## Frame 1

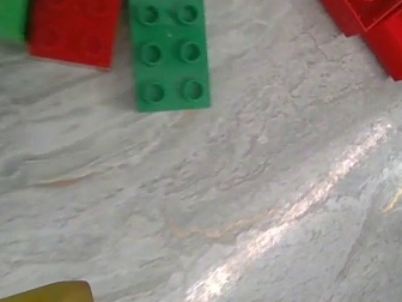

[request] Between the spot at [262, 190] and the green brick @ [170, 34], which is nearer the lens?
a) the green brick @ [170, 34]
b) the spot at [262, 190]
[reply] a
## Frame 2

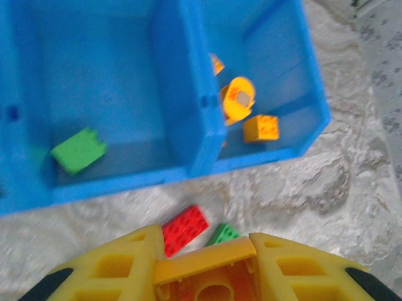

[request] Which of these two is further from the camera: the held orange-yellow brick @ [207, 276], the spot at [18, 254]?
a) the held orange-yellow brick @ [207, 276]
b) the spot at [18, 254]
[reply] b
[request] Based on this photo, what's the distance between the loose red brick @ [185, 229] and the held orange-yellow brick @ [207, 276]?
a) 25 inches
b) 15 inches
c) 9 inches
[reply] c
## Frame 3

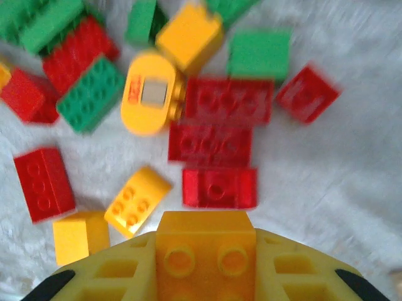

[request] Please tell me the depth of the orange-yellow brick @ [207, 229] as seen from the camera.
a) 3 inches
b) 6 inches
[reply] a
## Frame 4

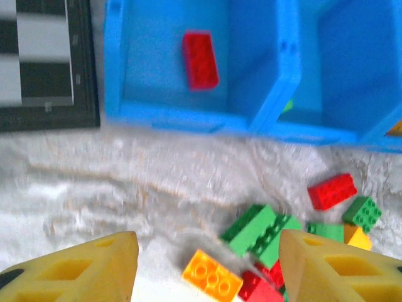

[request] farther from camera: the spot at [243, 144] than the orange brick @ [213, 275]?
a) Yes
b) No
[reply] a
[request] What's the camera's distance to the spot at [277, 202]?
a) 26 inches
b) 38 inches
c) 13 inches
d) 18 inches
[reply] c
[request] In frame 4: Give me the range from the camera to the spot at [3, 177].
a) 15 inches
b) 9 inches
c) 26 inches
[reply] b
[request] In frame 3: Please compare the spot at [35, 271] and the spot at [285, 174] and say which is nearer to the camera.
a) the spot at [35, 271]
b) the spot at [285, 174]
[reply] b
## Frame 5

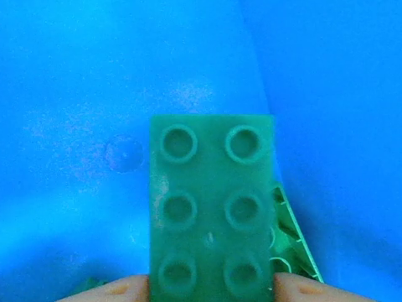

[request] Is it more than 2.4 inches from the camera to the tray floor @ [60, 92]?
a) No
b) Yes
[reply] b
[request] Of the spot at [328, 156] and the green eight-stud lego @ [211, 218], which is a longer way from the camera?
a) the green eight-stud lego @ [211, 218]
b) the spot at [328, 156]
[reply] b
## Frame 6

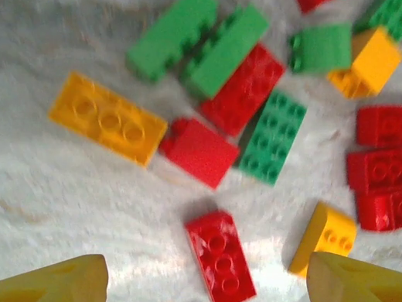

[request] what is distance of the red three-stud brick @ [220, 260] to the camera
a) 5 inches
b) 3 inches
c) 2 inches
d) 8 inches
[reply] d
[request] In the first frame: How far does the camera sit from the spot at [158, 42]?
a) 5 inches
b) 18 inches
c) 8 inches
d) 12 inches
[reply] c
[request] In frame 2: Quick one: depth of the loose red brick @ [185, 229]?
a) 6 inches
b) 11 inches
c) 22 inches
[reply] b
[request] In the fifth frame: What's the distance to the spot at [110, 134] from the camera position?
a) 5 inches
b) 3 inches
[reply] a
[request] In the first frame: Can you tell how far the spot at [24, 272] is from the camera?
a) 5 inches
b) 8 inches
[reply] b
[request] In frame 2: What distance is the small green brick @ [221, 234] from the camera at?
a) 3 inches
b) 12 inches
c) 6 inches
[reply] b
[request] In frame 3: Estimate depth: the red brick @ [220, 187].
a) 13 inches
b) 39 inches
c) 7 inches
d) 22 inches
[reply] c
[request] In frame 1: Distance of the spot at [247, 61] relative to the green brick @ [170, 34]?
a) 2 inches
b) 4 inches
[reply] a
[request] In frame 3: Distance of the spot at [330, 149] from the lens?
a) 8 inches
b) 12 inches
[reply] a
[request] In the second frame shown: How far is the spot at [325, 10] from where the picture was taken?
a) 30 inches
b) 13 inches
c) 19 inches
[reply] c
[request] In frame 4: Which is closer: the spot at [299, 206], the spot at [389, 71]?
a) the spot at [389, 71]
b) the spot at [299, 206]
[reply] a
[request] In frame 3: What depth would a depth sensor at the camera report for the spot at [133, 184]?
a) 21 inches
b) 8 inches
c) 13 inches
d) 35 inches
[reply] b
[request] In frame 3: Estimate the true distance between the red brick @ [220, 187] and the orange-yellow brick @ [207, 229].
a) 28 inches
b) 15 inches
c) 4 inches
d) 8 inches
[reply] c
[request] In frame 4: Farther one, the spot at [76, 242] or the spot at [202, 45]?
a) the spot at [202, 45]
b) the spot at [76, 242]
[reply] a
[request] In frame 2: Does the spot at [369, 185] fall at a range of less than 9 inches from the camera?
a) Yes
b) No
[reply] b
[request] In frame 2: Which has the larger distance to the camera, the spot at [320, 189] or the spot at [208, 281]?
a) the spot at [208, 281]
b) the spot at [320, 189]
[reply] b
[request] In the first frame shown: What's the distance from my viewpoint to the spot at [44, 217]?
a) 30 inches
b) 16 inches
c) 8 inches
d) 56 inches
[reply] c
